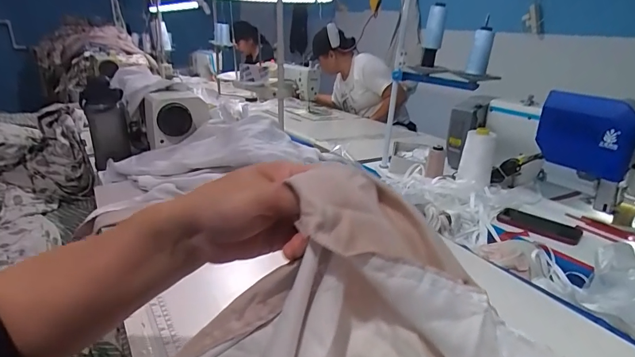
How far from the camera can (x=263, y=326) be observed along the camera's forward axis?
0.283m

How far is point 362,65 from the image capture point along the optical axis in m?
2.118

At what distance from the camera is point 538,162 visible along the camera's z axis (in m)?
1.069

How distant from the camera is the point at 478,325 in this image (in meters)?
0.253

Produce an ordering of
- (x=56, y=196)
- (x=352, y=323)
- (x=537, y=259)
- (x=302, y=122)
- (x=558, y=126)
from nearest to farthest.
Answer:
(x=352, y=323), (x=537, y=259), (x=558, y=126), (x=56, y=196), (x=302, y=122)

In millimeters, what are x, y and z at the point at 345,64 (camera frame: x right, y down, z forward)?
(156, -637, 2221)

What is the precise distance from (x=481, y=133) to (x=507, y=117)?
18.7 centimetres

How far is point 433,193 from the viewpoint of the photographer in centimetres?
98.5

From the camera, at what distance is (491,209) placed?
92.8 centimetres

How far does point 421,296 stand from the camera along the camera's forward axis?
239 mm

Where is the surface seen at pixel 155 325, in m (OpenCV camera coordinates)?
(-0.196, 0.177, 0.470)

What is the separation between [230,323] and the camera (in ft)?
0.954

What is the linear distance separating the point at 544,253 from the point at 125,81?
52.33 inches

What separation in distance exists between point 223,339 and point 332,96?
2293 mm

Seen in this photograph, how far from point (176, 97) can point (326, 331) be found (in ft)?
3.344

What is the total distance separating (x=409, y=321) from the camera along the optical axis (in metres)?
0.237

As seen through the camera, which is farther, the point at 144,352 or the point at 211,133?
the point at 211,133

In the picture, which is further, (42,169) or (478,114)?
(42,169)

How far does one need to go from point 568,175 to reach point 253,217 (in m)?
1.289

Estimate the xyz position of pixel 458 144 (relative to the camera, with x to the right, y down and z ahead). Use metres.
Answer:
(0.424, -0.103, 1.187)

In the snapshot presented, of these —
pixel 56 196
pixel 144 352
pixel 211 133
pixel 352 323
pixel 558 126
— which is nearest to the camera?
pixel 352 323

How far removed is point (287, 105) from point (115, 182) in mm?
1494

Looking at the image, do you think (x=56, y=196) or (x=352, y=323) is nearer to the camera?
(x=352, y=323)
